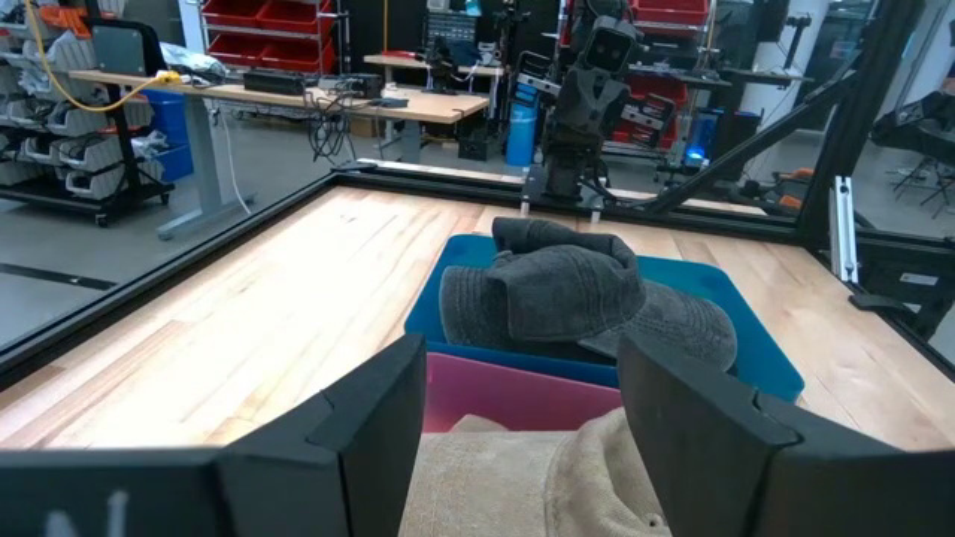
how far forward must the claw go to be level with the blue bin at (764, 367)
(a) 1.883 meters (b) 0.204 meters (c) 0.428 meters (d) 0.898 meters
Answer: b
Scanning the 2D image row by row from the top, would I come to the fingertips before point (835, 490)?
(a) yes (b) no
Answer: a
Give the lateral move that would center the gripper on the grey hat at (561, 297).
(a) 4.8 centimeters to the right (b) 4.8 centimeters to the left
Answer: a
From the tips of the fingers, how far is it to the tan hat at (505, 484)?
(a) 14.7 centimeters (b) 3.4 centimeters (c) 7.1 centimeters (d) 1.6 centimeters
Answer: a
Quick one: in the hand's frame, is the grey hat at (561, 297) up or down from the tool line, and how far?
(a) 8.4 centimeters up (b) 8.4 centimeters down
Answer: b
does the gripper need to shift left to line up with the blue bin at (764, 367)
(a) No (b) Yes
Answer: a
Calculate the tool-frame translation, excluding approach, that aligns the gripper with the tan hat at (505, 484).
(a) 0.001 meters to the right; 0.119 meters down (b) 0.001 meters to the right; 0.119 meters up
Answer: a
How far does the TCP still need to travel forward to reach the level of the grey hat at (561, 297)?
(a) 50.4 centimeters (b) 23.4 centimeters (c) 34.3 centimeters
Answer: b
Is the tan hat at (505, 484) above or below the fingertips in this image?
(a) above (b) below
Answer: b
